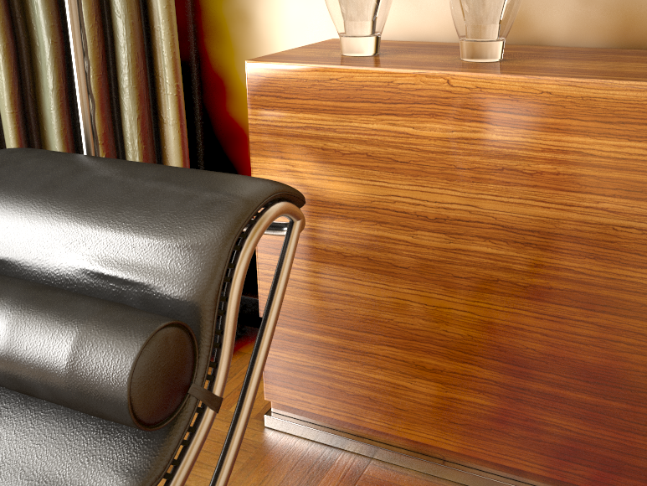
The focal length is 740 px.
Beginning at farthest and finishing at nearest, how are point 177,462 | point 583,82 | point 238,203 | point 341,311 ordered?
point 341,311 → point 583,82 → point 238,203 → point 177,462

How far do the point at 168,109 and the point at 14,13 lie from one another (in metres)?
0.43

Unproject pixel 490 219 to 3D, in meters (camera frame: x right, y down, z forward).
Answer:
(0.32, -0.05, 1.39)

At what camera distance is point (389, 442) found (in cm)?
173

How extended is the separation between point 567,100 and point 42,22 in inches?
48.6

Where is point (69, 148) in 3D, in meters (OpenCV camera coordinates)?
(-0.64, -0.24, 1.86)

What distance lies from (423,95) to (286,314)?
0.61m

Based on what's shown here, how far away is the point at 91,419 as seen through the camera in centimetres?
98

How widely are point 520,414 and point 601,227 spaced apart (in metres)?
0.44

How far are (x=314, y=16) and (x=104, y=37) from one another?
1.74 feet

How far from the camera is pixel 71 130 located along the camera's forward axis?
1.86 m

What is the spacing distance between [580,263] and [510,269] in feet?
0.43

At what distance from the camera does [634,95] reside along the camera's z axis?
1196 mm

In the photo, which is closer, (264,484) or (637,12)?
(637,12)

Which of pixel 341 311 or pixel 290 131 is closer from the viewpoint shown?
pixel 290 131

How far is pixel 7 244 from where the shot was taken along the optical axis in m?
1.10

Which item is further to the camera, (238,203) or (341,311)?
(341,311)

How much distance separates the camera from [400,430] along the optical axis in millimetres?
1664

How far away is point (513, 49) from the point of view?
1.59 metres

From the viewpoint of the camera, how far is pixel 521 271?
140 centimetres

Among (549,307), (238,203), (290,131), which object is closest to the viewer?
(238,203)

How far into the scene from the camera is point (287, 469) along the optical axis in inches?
67.7

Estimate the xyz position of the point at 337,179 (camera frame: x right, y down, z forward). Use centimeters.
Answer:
(3, -13, 151)
